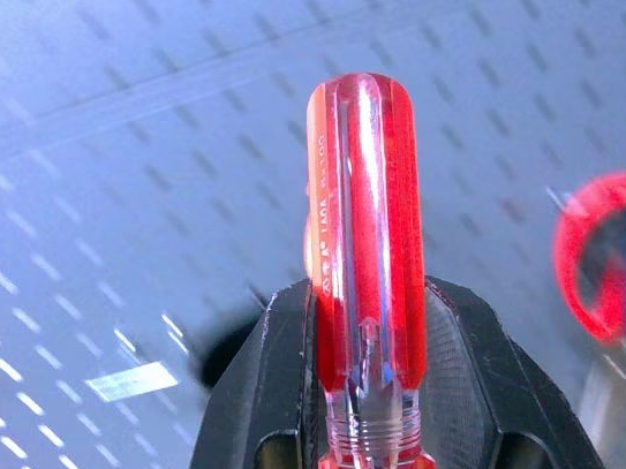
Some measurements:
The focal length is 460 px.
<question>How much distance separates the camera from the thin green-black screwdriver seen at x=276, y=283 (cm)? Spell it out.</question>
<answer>not in view</answer>
